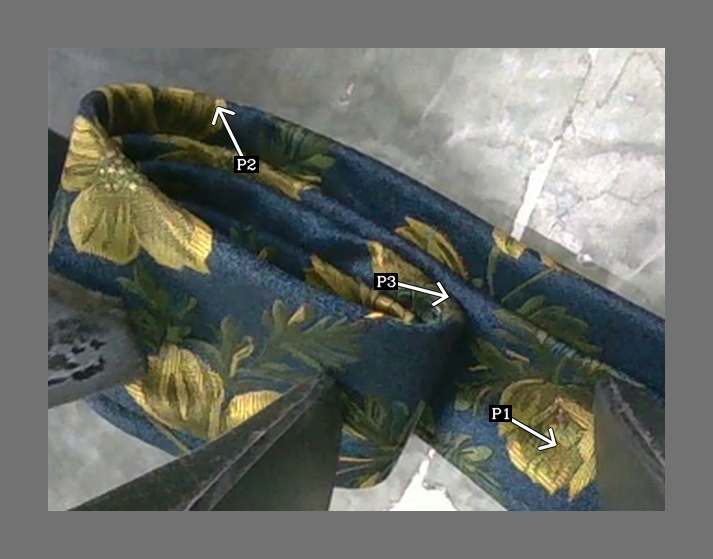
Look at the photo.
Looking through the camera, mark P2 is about 17 cm away.
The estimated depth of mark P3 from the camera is 16 cm.
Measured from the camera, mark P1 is 15 cm away.
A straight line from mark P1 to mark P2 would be 10 cm long.
